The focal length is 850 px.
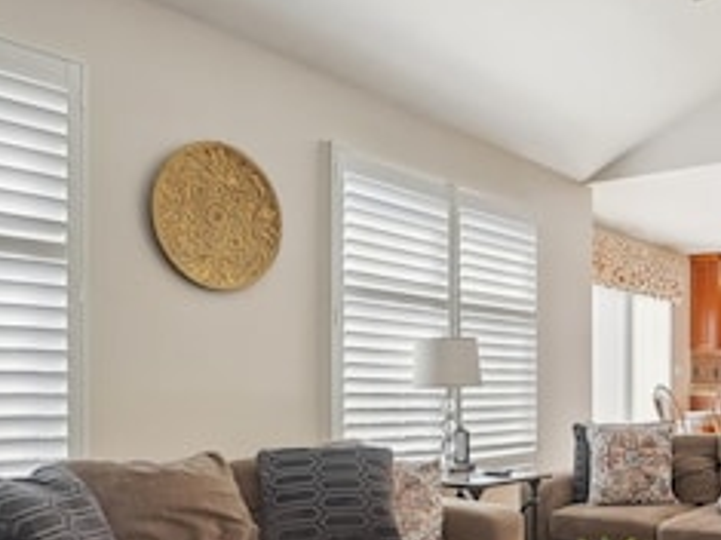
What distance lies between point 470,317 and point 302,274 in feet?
3.85

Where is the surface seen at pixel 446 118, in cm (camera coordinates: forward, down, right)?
(474, -81, 50)

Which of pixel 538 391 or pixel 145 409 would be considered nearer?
pixel 145 409

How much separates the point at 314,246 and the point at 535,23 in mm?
1475

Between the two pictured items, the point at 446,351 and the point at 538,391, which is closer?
the point at 446,351

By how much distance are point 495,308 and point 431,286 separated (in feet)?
1.81

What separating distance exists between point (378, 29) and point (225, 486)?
2085 mm

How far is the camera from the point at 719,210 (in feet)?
20.5

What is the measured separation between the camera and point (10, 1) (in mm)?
3351

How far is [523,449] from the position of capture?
5053mm

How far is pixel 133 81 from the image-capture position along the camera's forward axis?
3.63 meters

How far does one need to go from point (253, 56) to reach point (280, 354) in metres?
1.29

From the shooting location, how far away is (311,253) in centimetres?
413

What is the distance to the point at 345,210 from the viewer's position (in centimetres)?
426

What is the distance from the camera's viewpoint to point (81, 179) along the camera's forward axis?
3433mm

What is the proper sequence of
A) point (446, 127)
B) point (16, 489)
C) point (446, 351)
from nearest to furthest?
point (16, 489), point (446, 351), point (446, 127)

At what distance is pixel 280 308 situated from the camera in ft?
13.1

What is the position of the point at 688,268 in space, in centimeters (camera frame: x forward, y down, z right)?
(813, -4, 332)

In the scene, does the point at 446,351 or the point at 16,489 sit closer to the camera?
the point at 16,489

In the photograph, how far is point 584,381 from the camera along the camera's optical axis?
557cm

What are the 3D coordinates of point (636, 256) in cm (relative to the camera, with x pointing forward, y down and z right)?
(716, -14, 243)

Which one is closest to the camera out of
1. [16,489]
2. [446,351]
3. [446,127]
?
[16,489]

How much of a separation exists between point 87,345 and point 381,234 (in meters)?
1.56
